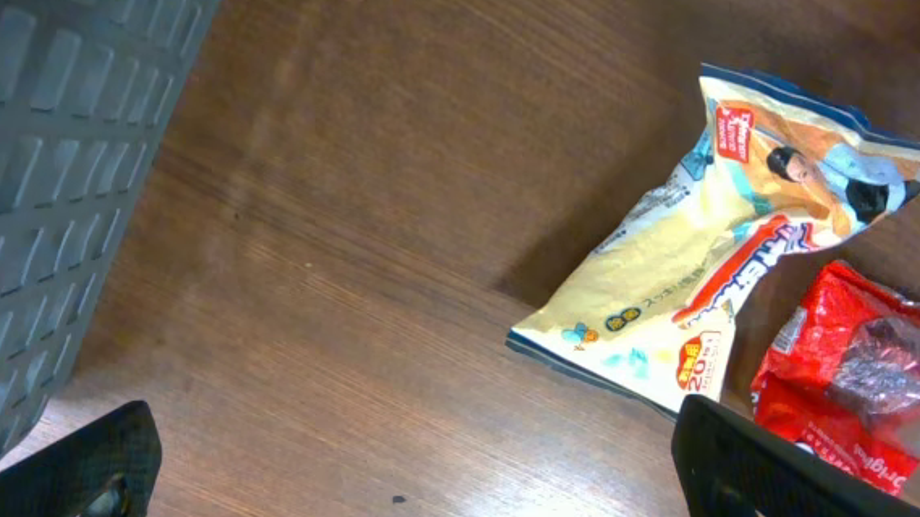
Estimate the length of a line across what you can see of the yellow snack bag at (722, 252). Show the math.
Physical size ≈ 17.4 cm
Endpoints: (624, 388), (830, 105)
Apparent size = sqrt((830 - 624)^2 + (388 - 105)^2) = 350 px
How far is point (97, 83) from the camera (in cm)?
19.3
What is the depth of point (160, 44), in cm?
22.8
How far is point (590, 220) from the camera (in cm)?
31.8
